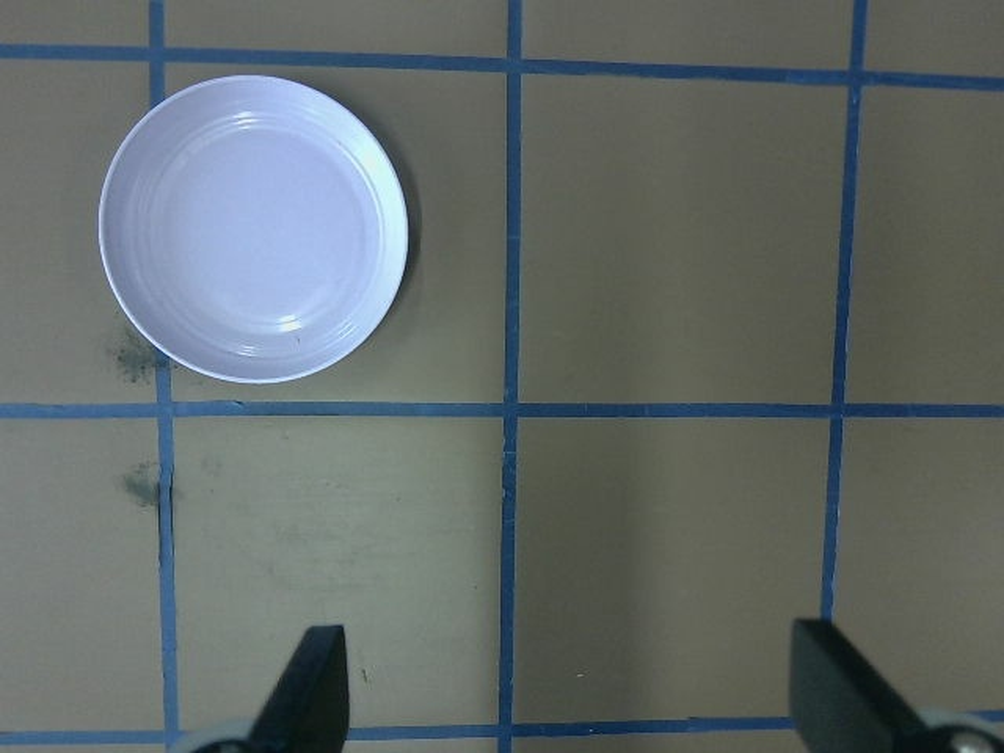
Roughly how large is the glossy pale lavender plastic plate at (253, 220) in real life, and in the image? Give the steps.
True size: about 19.7 cm
Edges: (99, 229), (407, 229)
Apparent size = 407 - 99 = 308 px
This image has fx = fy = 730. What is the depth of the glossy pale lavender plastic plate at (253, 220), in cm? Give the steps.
Distance from the camera = focal length * true size / apparent size = 730 * 19.7 / 308 = 46.7 cm
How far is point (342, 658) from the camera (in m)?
0.143
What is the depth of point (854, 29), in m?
0.511
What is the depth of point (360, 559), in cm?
51.8
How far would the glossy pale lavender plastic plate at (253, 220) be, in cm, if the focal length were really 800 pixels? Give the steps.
Distance from the camera = focal length * true size / apparent size = 800 * 19.7 / 308 = 51.2 cm
